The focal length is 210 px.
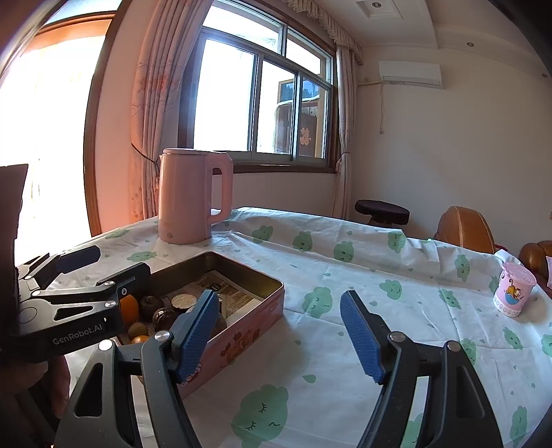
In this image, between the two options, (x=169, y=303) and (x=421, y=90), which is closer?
(x=169, y=303)

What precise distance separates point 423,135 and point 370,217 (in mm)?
1197

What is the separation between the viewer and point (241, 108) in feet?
4.40

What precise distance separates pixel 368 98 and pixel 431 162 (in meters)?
1.09

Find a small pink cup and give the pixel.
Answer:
(514, 293)

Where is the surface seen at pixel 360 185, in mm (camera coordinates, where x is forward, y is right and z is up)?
(2429, 1010, 646)

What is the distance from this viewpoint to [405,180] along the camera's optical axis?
2063 millimetres

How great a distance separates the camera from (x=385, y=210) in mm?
1845

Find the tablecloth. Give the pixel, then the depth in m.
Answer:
[345,276], 0.366 m

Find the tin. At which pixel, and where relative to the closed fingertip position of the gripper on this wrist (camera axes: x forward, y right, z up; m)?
(242, 339), offset (0.069, -0.038, -0.069)

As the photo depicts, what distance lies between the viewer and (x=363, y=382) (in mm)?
164

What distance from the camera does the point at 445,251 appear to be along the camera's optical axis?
36.6cm

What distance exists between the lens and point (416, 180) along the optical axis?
77.77 inches

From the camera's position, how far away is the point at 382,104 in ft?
6.43

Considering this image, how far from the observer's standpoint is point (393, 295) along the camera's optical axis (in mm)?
310

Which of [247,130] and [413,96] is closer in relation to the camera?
[247,130]

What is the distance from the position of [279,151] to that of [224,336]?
5.977ft

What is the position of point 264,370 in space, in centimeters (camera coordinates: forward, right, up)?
(18.4, -1.4, -13.4)

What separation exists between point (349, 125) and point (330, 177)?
0.67 metres
